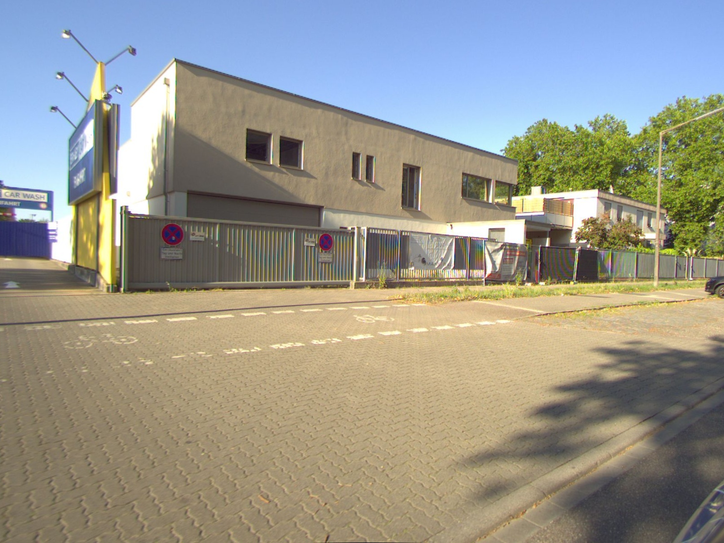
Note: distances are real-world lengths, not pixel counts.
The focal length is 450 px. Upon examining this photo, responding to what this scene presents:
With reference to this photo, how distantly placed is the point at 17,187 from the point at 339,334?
79.0 ft

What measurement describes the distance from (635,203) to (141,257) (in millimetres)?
44480

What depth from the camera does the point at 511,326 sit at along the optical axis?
9.26 m

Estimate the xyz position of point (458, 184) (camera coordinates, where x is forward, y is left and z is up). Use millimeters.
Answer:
(26224, -5691, 4909)

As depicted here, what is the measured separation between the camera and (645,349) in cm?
766

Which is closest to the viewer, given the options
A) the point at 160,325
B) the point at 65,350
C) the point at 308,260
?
the point at 65,350

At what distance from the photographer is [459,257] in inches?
753

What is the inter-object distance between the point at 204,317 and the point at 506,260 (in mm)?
15809

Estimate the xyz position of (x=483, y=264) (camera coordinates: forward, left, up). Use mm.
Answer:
(20189, -5509, 325)

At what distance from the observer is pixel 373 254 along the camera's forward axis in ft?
52.7

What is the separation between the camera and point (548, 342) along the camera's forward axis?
7.74 metres

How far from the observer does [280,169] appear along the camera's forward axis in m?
19.0

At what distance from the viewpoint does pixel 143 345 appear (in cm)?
619

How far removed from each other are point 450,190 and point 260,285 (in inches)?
599

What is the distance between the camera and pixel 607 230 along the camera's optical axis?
34.7 metres

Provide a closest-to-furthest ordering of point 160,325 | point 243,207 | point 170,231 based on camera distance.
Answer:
point 160,325
point 170,231
point 243,207

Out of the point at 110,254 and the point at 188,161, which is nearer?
the point at 110,254

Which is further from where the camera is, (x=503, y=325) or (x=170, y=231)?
(x=170, y=231)

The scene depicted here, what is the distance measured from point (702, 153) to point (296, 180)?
48597mm

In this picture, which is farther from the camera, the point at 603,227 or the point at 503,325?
the point at 603,227

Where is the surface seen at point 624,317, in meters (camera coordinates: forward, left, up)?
(11.34, -6.68, -1.13)

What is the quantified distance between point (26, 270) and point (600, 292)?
21615 millimetres

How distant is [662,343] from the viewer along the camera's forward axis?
818 cm
